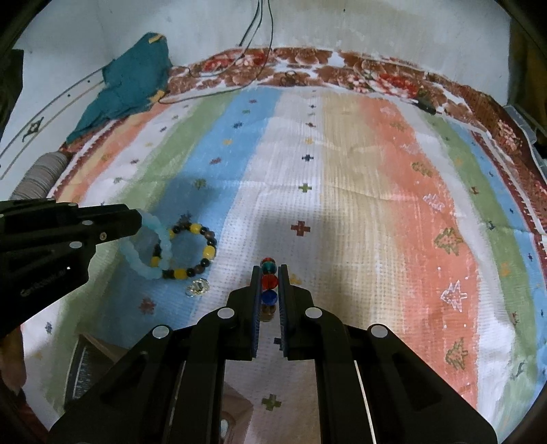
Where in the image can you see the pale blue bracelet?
[150,246]

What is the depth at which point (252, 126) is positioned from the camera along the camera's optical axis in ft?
1.186

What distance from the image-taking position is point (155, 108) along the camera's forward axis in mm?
512

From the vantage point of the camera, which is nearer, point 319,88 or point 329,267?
point 329,267

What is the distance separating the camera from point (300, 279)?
18.7cm

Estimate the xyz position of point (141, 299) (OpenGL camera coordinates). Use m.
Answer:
(-0.141, -0.081, -0.182)

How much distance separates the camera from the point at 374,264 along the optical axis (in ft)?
0.614

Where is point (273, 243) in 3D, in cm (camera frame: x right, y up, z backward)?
(0.1, -2.0, -21.1)

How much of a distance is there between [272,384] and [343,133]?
370mm

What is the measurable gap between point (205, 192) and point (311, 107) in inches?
12.09

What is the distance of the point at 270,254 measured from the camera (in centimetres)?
20.4

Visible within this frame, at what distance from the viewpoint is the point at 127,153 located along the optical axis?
36.2 cm

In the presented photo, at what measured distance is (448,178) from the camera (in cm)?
25.8

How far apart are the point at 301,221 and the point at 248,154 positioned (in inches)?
5.85

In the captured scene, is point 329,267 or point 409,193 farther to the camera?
point 409,193

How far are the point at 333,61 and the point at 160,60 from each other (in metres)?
0.739

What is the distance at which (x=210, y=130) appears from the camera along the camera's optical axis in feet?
1.213

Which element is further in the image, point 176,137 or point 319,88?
point 319,88
